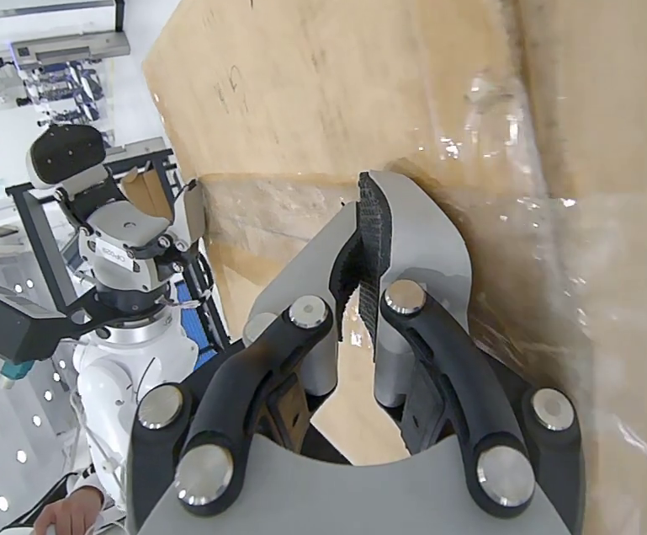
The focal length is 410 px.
Comparing pixel (117,289) with pixel (12,307), the object at greater depth is pixel (117,289).
The distance of pixel (12,307) from pixel (117,289) is about 0.082m.
The distance between the lens and pixel (8,0) is 3.344m.
The direct distance between pixel (62,163) and pixel (103,247) works out to 0.069m.
Straight-line distance, pixel (167,249) to pixel (8,0): 4.582m.
In this image, the depth of pixel (122,437) is roughly 0.420m.
The depth at pixel (62,163) is 0.309m.
